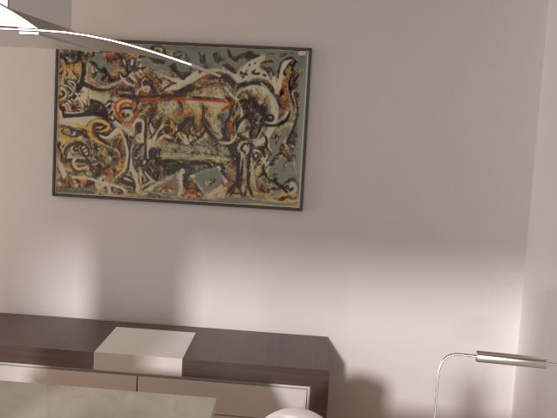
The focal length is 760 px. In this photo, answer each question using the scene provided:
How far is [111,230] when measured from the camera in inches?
152

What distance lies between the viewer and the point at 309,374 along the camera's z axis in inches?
133

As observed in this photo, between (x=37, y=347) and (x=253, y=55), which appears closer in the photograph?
(x=37, y=347)

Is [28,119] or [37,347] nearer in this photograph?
[37,347]

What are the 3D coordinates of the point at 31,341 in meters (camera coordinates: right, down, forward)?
(-1.14, 0.61, 3.48)

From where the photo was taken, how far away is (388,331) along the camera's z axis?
3882 millimetres

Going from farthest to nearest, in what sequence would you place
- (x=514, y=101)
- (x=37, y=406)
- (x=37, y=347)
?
(x=514, y=101), (x=37, y=347), (x=37, y=406)

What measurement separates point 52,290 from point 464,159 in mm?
2191

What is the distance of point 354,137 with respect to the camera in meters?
3.76

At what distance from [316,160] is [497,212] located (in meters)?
0.92

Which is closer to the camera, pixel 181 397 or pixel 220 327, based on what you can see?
pixel 181 397

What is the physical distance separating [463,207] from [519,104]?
0.56m

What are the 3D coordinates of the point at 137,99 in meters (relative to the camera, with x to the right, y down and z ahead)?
(-0.71, -0.55, 3.77)

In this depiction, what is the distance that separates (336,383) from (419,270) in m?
0.71

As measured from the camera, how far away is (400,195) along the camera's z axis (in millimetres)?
3793

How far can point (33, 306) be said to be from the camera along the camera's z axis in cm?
394

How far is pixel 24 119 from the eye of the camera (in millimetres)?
3816

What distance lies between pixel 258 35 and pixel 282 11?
0.54 feet

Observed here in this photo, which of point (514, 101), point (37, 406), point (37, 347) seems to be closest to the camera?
point (37, 406)

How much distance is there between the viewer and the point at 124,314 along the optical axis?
393cm

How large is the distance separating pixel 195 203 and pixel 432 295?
4.16 feet

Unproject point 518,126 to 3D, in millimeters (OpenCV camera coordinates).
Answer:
(1158, -397, 3728)

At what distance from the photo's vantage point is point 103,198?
3.83m
